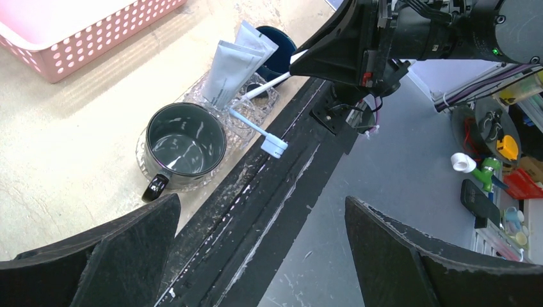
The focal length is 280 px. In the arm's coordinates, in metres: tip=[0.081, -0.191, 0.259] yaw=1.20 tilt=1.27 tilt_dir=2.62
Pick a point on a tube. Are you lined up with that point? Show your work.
Tube: at (236, 60)
Where the gripper would land if it went straight down: (181, 239)
Gap right in the picture ~ 0.007 m
Gap up in the picture ~ 0.170 m
Picture right, in the arm's axes = (cos(yaw), sin(yaw)) = (cos(1.20), sin(1.20)) = (0.362, 0.932)
Picture up, in the arm's axes = (-sin(yaw), cos(yaw)) = (-0.932, 0.362)
Move = gap right * picture right + gap up * picture up = 0.007 * (0.362, 0.932) + 0.170 * (-0.932, 0.362) = (-0.156, 0.068) m
Goal = tip + move = (0.081, -0.191) + (-0.156, 0.068) = (-0.075, -0.123) m
Length of the move = sqrt((-0.156)**2 + 0.068**2) = 0.170 m
Lined up (within 0.02 m)? 0.170 >= 0.02, so no
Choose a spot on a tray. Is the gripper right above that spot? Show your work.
Tray: at (78, 32)
Where the gripper would land if it went straight down: (181, 239)
Gap right in the picture ~ -0.154 m
Gap up in the picture ~ 0.207 m
Picture right, in the arm's axes = (cos(yaw), sin(yaw)) = (cos(1.20), sin(1.20)) = (0.362, 0.932)
Picture up, in the arm's axes = (-sin(yaw), cos(yaw)) = (-0.932, 0.362)
Move = gap right * picture right + gap up * picture up = -0.154 * (0.362, 0.932) + 0.207 * (-0.932, 0.362) = (-0.249, -0.069) m
Goal = tip + move = (0.081, -0.191) + (-0.249, -0.069) = (-0.168, -0.260) m
Length of the move = sqrt((-0.249)**2 + (-0.069)**2) = 0.258 m
Lined up (within 0.02 m)? 0.258 >= 0.02, so no
